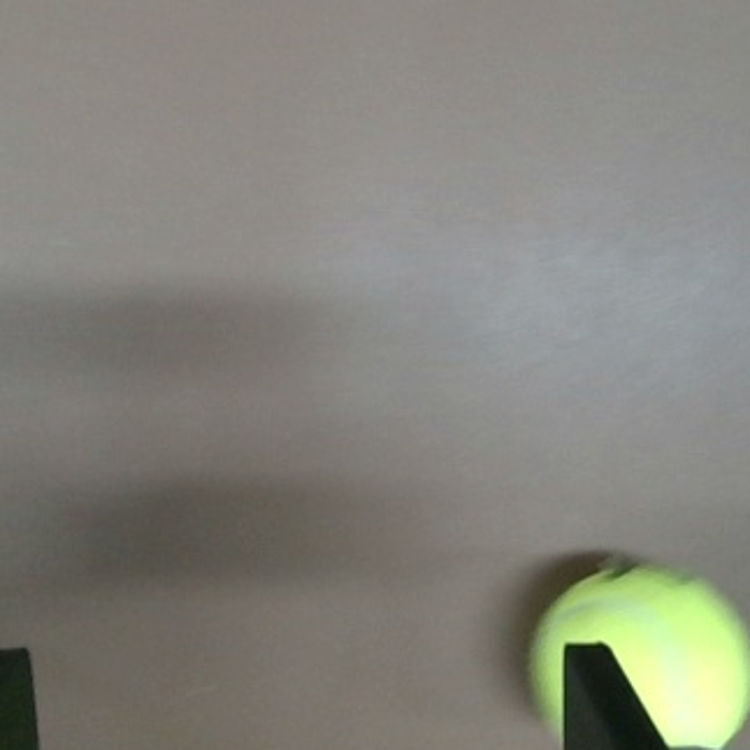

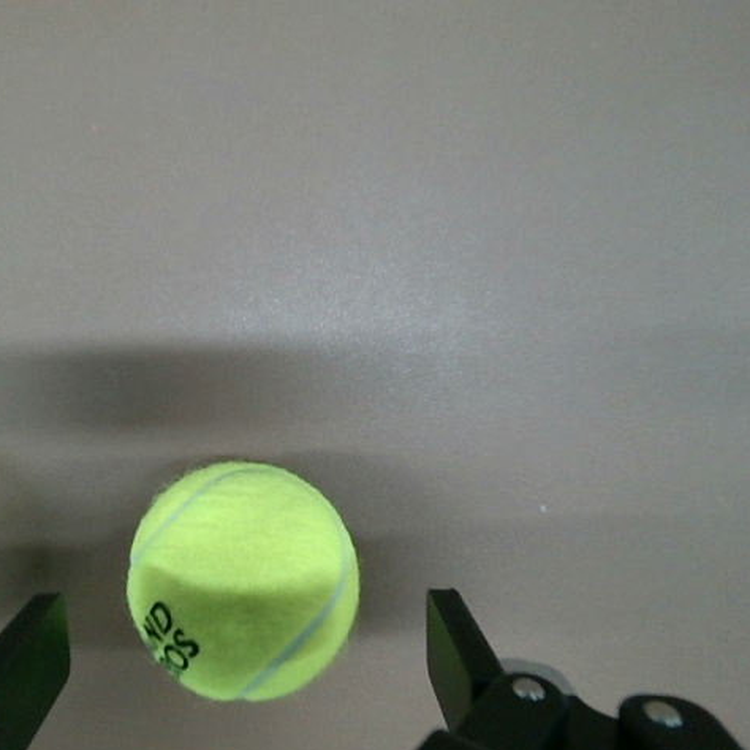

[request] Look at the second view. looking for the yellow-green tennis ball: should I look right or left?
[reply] left
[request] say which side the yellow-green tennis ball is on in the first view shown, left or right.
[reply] right
